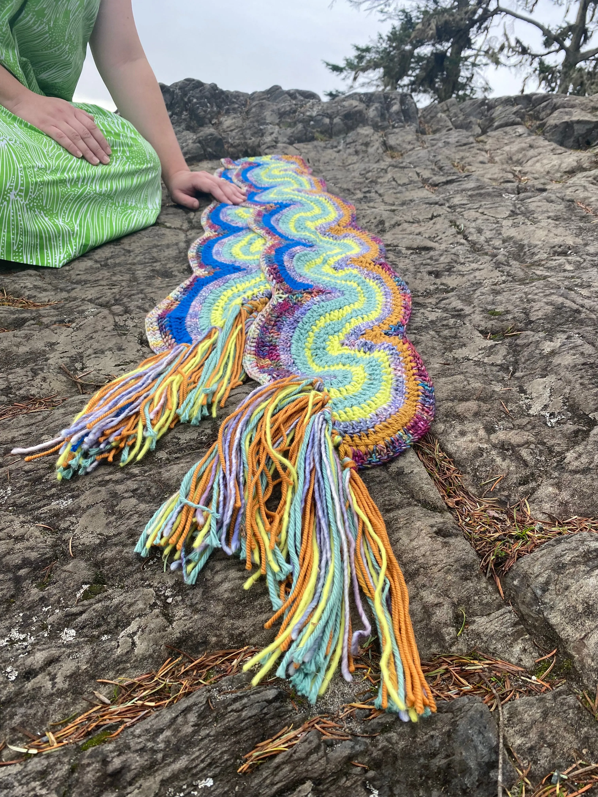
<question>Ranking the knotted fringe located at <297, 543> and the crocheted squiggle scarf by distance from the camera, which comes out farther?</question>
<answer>the crocheted squiggle scarf</answer>
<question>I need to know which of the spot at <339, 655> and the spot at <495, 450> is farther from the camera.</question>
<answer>the spot at <495, 450></answer>
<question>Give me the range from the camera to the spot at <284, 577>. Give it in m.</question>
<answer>0.469 meters</answer>
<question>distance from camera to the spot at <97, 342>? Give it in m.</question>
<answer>0.736 meters</answer>
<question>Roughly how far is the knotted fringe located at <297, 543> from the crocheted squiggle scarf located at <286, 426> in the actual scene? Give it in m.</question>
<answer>0.116 meters</answer>
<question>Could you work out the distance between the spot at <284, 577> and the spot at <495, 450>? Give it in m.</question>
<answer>0.249 meters</answer>
